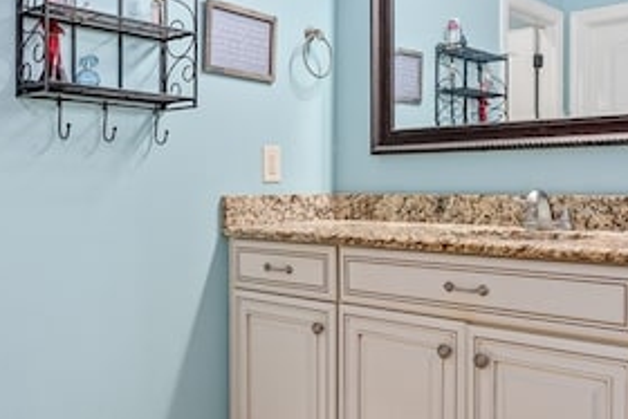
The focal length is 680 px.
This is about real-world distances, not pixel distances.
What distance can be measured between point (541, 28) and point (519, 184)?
0.48m

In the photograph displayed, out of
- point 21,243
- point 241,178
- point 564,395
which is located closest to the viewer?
point 564,395

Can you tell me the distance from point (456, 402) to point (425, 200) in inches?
32.5

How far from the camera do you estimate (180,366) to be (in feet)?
6.81

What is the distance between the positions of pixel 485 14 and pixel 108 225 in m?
1.33

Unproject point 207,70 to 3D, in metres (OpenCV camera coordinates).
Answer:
(-0.33, -0.44, 2.11)

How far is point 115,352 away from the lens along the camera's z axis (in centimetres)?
192

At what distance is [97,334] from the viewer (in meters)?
1.88

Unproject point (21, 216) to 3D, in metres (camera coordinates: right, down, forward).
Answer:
(-0.73, 0.01, 1.71)

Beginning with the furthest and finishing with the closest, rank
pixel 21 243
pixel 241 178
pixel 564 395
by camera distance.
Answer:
pixel 241 178 > pixel 21 243 > pixel 564 395

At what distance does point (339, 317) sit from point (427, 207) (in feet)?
1.96

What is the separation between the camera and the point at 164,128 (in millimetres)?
2011

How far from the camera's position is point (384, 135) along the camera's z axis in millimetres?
2388

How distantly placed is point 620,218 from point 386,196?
2.61 feet

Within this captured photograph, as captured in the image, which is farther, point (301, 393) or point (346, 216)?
point (346, 216)

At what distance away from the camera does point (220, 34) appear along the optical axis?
7.02ft

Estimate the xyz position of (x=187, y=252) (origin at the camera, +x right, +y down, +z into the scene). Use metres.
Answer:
(-0.38, 0.13, 2.08)

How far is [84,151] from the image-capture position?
1826 mm

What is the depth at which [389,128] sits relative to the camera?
7.80ft

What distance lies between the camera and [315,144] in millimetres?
2493

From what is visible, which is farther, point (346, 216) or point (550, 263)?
point (346, 216)

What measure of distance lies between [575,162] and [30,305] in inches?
60.9

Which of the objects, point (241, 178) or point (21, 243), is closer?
point (21, 243)
